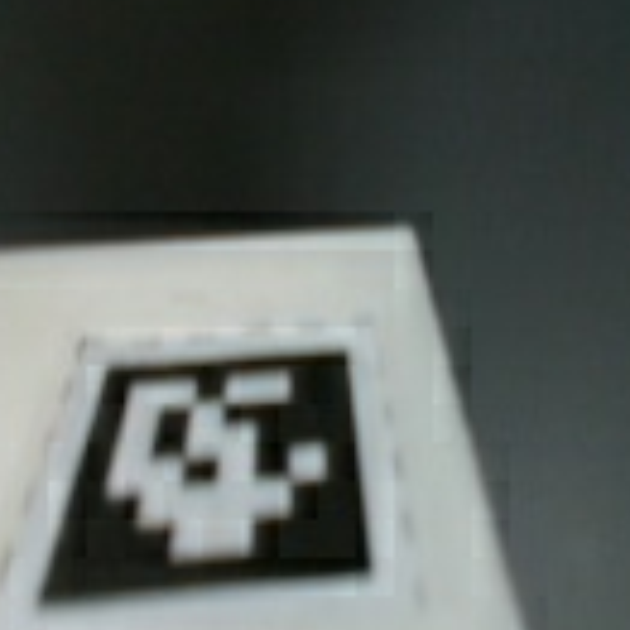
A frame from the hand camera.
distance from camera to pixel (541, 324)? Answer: Approximately 13.7 centimeters.
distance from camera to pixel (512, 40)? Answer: Approximately 12.7 centimeters.
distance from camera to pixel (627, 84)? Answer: Approximately 12.9 centimeters.
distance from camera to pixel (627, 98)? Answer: Approximately 12.9 centimeters.
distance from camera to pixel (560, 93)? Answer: Approximately 12.9 centimeters.
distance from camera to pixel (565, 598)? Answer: Approximately 14.9 centimeters.
